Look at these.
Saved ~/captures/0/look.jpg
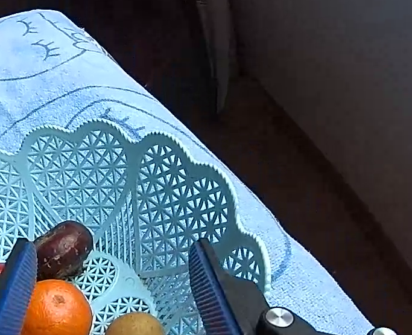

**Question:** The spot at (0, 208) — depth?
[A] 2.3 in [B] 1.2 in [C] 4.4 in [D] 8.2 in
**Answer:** [D]

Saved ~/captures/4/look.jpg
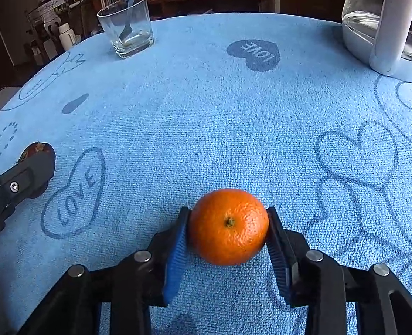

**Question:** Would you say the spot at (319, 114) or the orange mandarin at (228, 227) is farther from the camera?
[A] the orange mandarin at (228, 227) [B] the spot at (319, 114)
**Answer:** [B]

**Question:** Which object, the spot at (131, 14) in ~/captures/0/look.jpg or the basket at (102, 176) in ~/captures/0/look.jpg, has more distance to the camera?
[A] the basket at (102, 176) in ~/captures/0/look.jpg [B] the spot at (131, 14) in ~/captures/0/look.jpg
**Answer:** [B]

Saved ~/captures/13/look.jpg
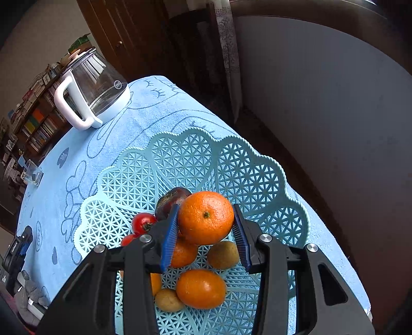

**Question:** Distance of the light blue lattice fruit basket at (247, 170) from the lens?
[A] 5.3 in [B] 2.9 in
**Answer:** [A]

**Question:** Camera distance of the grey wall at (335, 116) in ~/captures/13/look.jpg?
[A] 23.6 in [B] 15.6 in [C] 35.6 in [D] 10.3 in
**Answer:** [B]

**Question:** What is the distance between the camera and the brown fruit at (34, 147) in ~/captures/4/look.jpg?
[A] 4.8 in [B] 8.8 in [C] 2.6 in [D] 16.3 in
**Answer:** [A]

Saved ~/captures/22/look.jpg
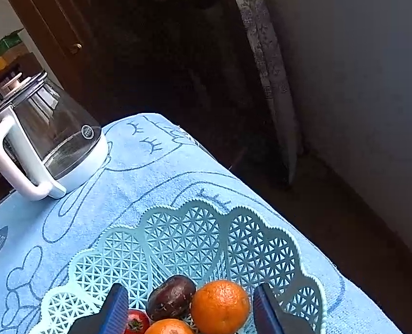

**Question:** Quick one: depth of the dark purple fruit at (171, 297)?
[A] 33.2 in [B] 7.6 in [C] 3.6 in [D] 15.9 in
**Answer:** [B]

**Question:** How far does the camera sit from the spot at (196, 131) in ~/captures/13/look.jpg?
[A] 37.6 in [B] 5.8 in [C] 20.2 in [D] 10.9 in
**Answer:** [B]

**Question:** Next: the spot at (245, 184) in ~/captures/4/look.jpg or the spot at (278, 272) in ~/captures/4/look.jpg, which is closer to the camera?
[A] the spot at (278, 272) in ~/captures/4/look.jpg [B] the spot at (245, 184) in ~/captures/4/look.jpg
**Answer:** [A]

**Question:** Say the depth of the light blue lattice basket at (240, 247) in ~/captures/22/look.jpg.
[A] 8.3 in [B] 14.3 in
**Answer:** [A]

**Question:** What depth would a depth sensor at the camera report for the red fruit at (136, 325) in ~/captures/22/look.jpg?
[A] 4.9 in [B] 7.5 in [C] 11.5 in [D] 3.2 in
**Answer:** [B]

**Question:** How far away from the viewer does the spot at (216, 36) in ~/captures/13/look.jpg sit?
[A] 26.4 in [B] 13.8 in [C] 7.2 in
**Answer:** [A]

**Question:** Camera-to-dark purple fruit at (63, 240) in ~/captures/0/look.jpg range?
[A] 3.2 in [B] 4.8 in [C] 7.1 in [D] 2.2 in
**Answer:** [C]

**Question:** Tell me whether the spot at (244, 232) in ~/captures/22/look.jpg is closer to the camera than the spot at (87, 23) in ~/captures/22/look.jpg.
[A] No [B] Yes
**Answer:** [B]

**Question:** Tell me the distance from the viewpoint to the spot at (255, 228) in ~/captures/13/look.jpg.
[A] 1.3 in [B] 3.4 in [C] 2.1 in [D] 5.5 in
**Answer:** [B]

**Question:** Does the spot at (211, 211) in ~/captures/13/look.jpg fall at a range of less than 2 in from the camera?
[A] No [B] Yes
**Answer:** [A]

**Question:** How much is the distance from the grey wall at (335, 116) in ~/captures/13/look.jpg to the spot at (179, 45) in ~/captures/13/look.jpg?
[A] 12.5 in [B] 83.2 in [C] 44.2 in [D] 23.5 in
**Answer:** [C]

